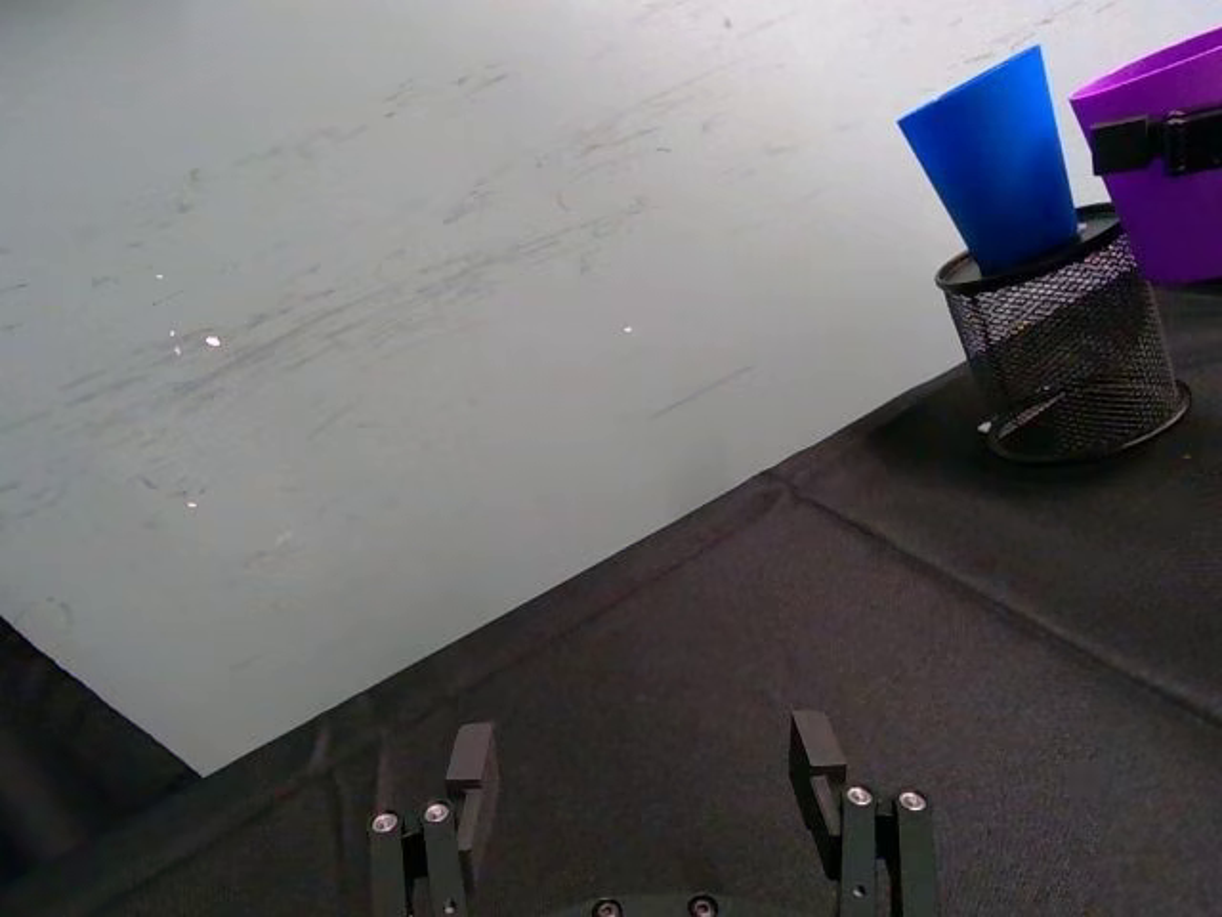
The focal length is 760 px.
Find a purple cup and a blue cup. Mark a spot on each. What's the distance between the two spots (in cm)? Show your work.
Purple cup: at (1169, 211), depth ~ 27.3 cm
Blue cup: at (986, 142), depth ~ 31.9 cm
Gap in the image plane ~ 6.2 cm
Depth gap = 31.9 - 27.3 = 4.6 cm
Total distance = sqrt(gap in the image plane**2 + depth gap**2) = sqrt(6.2**2 + 4.6**2) = 7.7 cm
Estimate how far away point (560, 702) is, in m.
0.353
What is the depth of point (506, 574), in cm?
73.7
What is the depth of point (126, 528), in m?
0.619
